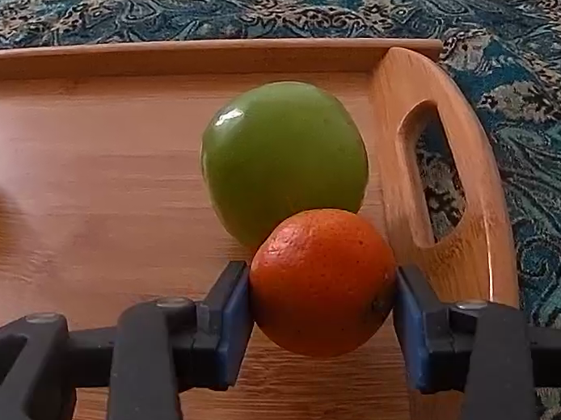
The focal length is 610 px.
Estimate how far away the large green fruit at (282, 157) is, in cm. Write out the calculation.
Actual span: about 5.4 cm
Opposite edges: (208, 185), (358, 130)
Apparent span = sqrt((358 - 208)^2 + (185 - 130)^2) = 160 px
Depth = focal length * actual span / apparent span = 610 * 5.4 / 160 = 20.6 cm
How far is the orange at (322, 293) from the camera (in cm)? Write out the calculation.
Actual span: about 3.4 cm
Opposite edges: (322, 209), (322, 356)
Apparent span = 356 - 209 = 147 px
Depth = focal length * actual span / apparent span = 610 * 3.4 / 147 = 14.1 cm
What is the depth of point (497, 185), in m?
0.196
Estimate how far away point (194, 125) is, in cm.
29.3
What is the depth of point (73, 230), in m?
0.225
